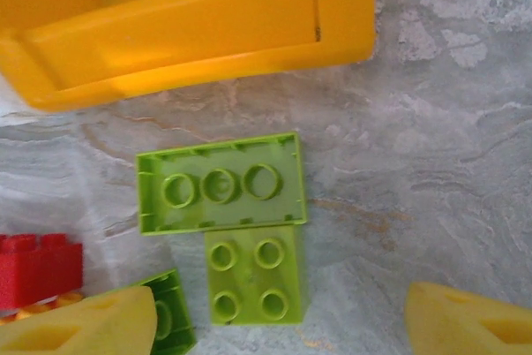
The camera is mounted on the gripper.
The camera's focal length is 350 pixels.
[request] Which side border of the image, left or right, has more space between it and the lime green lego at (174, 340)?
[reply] right
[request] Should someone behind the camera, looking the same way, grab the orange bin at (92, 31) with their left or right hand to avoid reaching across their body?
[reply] left
